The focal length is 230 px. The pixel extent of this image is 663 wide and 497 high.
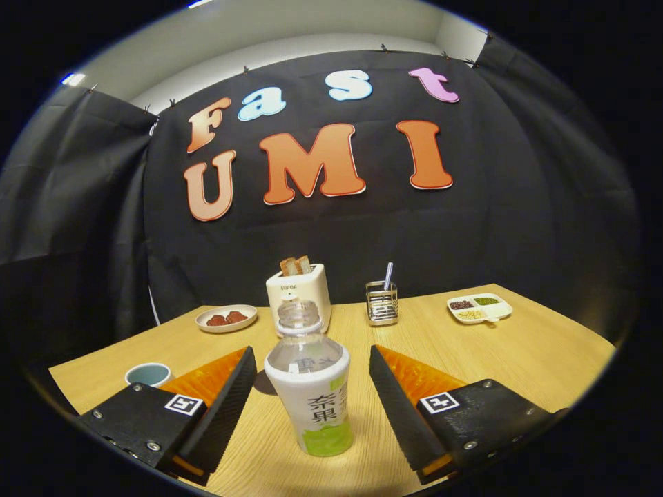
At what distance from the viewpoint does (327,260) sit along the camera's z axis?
70.0 centimetres

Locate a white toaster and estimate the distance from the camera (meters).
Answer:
(308, 290), 0.499 meters

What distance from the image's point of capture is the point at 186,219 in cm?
79.3

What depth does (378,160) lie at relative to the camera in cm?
64.8

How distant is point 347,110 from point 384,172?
0.298 metres

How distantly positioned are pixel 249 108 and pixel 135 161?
2.404 feet

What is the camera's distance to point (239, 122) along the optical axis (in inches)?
28.55

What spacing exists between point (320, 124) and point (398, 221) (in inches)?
18.06

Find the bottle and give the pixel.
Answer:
(309, 376)

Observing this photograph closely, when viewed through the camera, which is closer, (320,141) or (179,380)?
(179,380)

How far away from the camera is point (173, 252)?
0.819 metres

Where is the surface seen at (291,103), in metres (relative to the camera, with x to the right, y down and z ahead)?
(-0.135, -0.634, 0.683)

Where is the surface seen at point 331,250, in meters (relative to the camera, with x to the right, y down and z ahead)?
(-0.001, 0.008, 0.696)

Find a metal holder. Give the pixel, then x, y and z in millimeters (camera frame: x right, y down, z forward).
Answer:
(382, 301), at (114, 133, 476)

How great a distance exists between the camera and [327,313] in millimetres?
533

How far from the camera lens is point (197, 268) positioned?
2.615ft

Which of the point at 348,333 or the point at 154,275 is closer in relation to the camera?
the point at 348,333

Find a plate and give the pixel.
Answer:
(225, 318)

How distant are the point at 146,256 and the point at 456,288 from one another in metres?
1.344

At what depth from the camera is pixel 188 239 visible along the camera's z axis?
2.614 feet

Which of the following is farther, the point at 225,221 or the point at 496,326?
the point at 225,221

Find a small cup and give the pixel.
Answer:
[147, 375]
